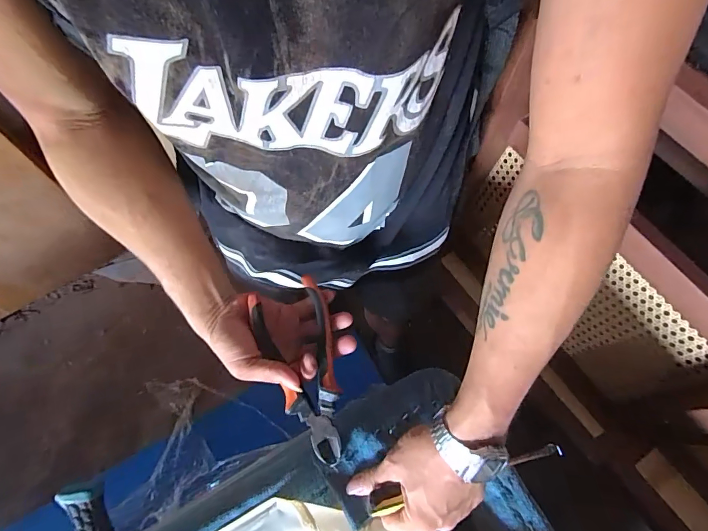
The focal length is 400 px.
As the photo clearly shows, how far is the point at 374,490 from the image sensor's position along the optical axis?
1.127 feet

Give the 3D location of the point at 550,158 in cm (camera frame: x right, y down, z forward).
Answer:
(12.1, -6.6, 24.5)

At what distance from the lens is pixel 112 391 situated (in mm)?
1168

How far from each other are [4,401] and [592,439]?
1507 millimetres

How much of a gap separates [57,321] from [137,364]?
0.304 m

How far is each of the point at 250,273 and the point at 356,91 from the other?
37.0cm

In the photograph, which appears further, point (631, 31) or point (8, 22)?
point (8, 22)

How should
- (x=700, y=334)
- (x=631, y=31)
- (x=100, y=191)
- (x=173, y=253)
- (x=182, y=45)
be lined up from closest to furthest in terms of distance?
(x=631, y=31) < (x=182, y=45) < (x=100, y=191) < (x=173, y=253) < (x=700, y=334)

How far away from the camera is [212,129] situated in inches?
10.82

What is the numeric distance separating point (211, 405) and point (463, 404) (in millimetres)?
995

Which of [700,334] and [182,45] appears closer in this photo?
[182,45]

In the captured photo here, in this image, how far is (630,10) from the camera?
0.566 ft

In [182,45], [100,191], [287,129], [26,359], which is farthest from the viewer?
[26,359]

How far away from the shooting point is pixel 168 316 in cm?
123.5

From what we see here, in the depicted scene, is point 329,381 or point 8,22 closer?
point 8,22

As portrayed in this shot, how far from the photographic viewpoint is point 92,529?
0.330 m

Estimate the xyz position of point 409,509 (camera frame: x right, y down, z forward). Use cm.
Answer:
(4.4, 19.5, 31.9)

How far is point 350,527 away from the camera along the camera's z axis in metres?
0.346

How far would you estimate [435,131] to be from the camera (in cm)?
32.9

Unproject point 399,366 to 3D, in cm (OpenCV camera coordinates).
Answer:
(12.4, 27.7, 109.2)

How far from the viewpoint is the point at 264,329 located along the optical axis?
390mm

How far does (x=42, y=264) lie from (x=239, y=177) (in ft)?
3.735

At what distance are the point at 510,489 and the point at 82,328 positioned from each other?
1.319 meters
